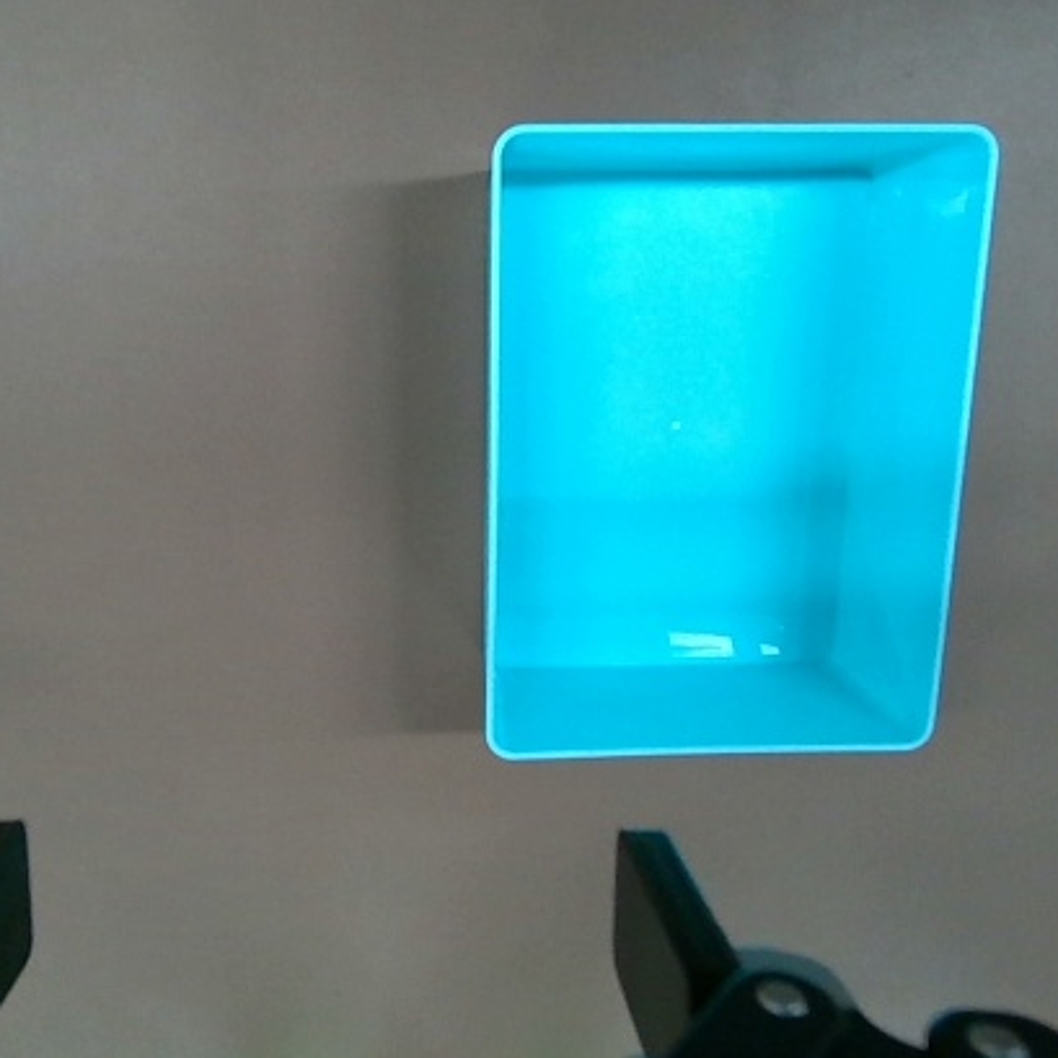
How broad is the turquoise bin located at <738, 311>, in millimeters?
249 mm
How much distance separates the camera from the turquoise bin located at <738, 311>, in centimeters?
57.9 cm
